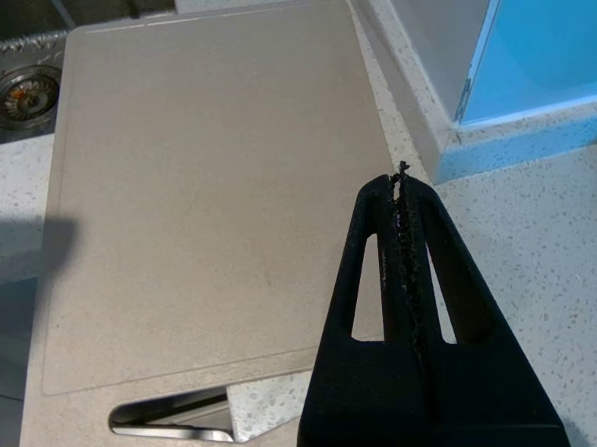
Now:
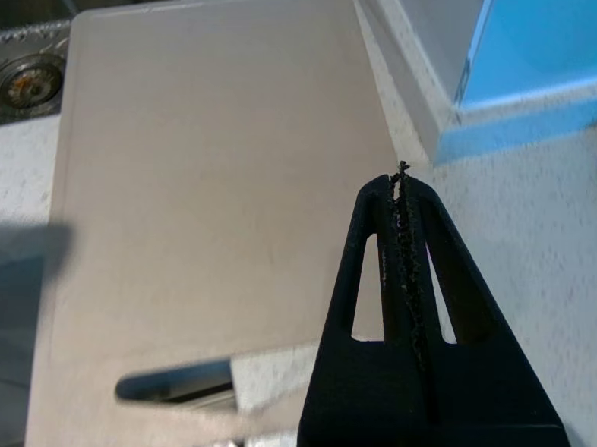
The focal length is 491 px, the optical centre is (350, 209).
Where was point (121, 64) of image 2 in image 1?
[116, 80]
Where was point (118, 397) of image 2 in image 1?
[112, 428]
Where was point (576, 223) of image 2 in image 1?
[579, 243]
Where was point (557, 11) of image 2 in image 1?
[559, 31]
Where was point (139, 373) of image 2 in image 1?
[133, 402]
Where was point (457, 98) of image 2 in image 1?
[457, 117]
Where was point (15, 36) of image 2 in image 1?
[12, 47]
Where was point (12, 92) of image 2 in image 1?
[9, 104]
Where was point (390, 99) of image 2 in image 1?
[389, 115]
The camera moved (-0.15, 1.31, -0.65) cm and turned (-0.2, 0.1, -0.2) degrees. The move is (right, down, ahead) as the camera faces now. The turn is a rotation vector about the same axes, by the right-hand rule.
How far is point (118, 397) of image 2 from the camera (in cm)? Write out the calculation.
Match in image 1: (112, 428)
Lens distortion: small
Corrected for the turn = (112, 428) rotated by (0.2, -0.1, 0.2) degrees = (111, 425)
Parallax in y = 425 − 397 = 28 px
Pixels from centre = 425 − 209 = 216 px
Depth = (focal length × move down − pixels from centre × move ahead) ÷ parallax = (491 × 1.31 − 216 × (-0.65)) ÷ 28 = (643.21 − (-140.4)) ÷ 28 = 783.61 ÷ 28 = 28.0 cm
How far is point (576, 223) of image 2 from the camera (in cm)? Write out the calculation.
Match in image 1: (579, 243)
Lens distortion: small
Corrected for the turn = (579, 243) rotated by (0.2, -0.1, 0.2) degrees = (578, 242)
Parallax in y = 242 − 223 = 19 px
Pixels from centre = 242 − 209 = 33 px
Depth = (focal length × move down − pixels from centre × move ahead) ÷ parallax = (491 × 1.31 − 33 × (-0.65)) ÷ 19 = (643.21 − (-21.45)) ÷ 19 = 664.66 ÷ 19 = 35.0 cm
